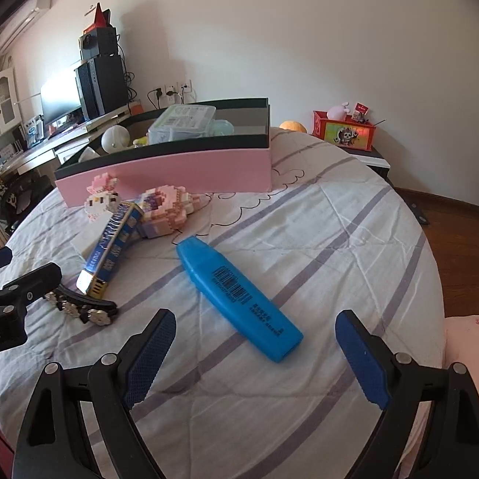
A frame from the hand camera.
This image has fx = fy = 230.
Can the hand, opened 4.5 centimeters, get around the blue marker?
yes

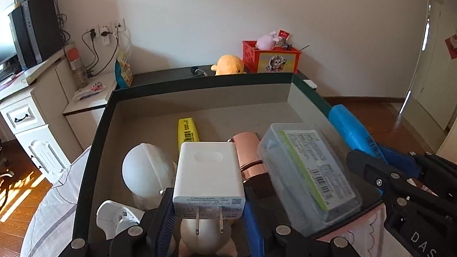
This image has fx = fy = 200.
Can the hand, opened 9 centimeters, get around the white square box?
yes

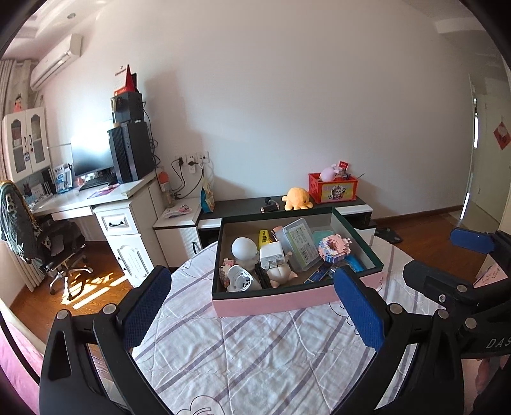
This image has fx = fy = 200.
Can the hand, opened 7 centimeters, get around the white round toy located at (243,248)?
yes

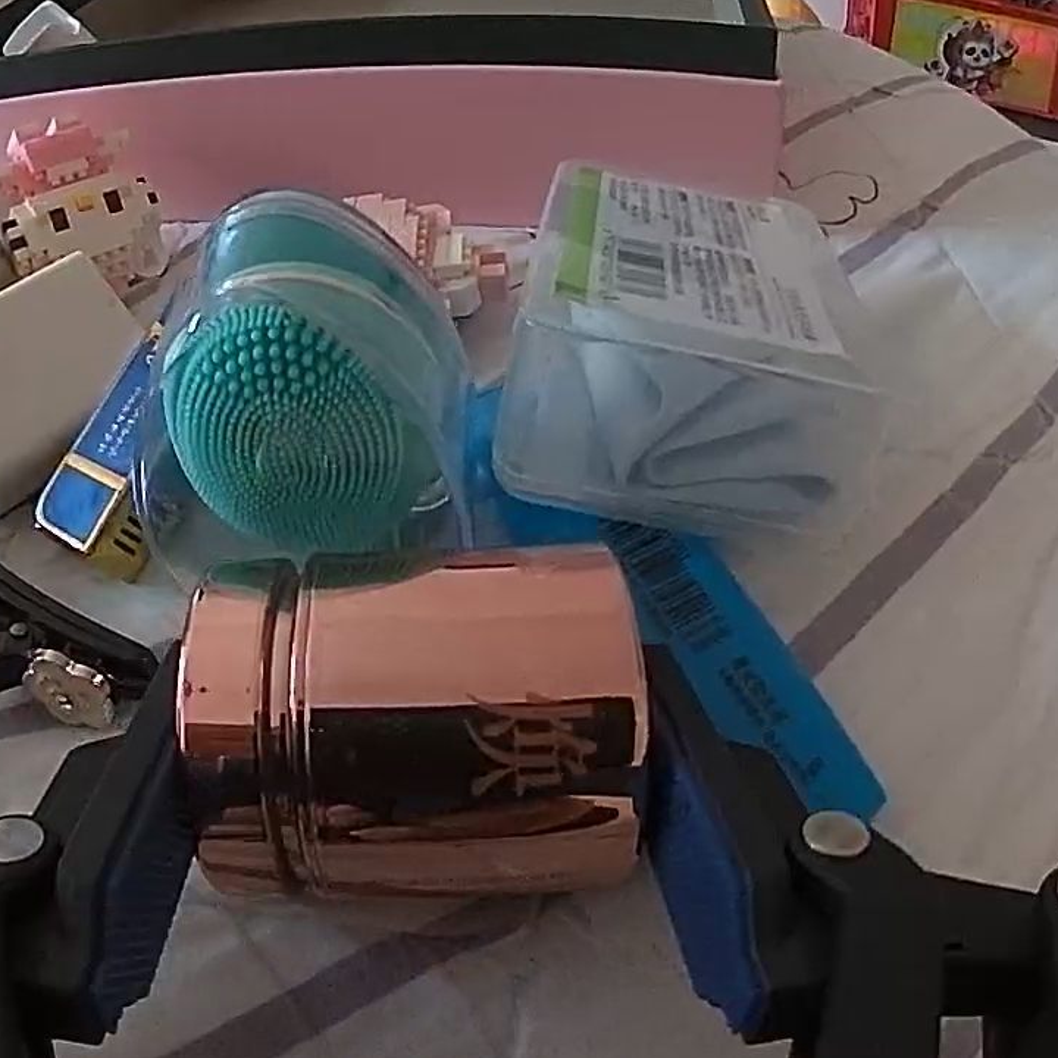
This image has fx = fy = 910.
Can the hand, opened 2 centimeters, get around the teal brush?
no

